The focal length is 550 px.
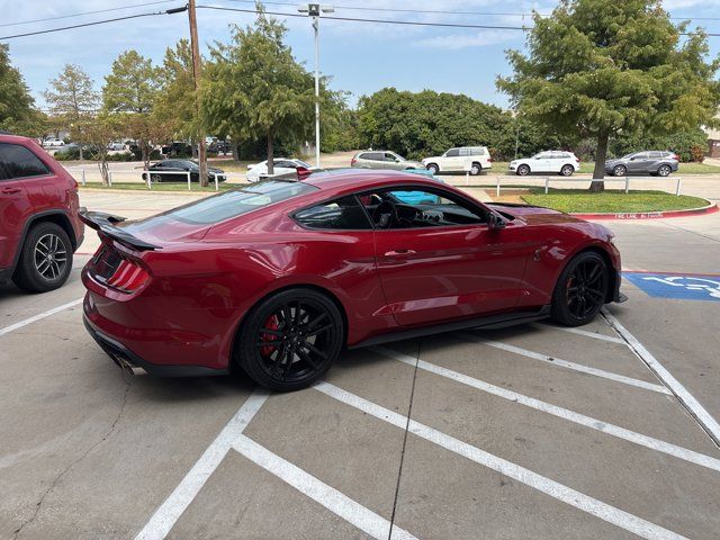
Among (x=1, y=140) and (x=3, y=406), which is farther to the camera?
(x=1, y=140)

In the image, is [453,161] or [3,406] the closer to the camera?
[3,406]

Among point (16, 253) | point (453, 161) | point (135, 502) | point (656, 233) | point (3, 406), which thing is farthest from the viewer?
point (453, 161)

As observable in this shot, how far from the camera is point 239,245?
3.47m

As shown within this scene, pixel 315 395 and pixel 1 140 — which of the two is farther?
pixel 1 140

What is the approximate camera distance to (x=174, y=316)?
333cm

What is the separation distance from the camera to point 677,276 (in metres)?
7.46

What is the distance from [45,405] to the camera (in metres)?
3.63

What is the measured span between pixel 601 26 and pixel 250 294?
19.5 m

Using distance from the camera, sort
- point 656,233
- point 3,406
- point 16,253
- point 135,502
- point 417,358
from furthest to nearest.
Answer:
1. point 656,233
2. point 16,253
3. point 417,358
4. point 3,406
5. point 135,502

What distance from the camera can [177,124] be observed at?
34.1 meters

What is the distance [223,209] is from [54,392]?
67.4 inches

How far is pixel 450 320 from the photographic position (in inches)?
172

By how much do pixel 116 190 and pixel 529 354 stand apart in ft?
77.6

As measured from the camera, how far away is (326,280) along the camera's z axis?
3676mm

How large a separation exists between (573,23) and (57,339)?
1924 cm

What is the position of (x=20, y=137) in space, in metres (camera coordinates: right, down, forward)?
(-3.83, -1.49, 6.26)

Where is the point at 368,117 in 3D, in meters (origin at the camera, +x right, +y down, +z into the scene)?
(0.81, -14.56, 52.91)

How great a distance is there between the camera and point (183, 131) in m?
30.4

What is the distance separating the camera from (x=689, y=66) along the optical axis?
1828 cm

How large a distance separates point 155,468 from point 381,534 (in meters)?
1.28

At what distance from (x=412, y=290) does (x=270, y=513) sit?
197 cm

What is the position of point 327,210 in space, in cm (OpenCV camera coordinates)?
(-23, -42, 392)
